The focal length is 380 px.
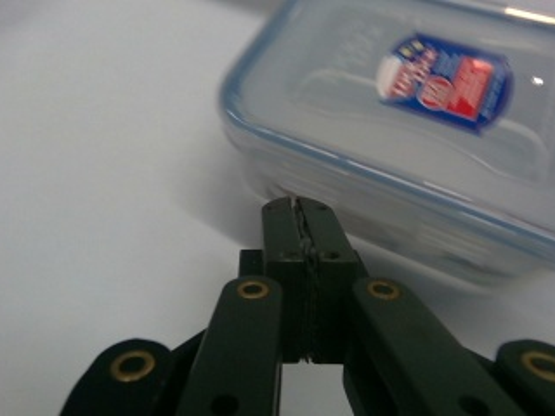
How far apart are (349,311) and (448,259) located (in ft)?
0.302

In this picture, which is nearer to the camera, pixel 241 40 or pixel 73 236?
pixel 73 236

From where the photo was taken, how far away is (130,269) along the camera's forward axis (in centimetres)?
15.2

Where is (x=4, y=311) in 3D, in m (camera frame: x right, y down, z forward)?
(-0.108, 0.041, 0.144)

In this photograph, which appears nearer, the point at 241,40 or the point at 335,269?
the point at 335,269

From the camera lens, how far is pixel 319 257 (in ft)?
0.264

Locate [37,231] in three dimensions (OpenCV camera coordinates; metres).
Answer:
(-0.105, 0.010, 0.160)

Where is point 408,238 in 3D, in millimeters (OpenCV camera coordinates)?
(51, 12, 148)

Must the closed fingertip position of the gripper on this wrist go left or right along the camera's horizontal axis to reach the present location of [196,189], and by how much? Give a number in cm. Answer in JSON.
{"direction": "left", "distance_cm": 4.0}

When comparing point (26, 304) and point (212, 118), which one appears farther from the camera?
point (212, 118)

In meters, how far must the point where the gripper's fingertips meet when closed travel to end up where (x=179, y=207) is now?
0.071

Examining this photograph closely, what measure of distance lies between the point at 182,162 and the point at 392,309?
13.2 centimetres

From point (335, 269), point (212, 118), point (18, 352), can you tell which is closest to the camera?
point (335, 269)

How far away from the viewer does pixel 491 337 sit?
0.468ft

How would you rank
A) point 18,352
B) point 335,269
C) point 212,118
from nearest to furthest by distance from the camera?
point 335,269 < point 18,352 < point 212,118

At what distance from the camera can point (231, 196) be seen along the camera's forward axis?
16.7 cm

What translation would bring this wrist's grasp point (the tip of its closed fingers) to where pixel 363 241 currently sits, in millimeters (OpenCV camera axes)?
(32, 8, 46)

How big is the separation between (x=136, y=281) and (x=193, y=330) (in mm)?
31

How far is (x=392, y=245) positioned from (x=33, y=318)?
0.145m

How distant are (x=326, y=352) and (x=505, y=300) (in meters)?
0.104

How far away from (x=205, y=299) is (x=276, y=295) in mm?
82

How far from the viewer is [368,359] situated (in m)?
0.068

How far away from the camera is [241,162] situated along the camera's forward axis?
0.577ft

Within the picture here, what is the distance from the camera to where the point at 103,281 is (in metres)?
0.149

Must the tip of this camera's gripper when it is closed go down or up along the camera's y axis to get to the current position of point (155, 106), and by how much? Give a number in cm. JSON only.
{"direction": "up", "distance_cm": 5.9}

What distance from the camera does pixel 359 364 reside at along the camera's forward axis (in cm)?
7.0

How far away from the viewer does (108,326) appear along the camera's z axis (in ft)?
0.464
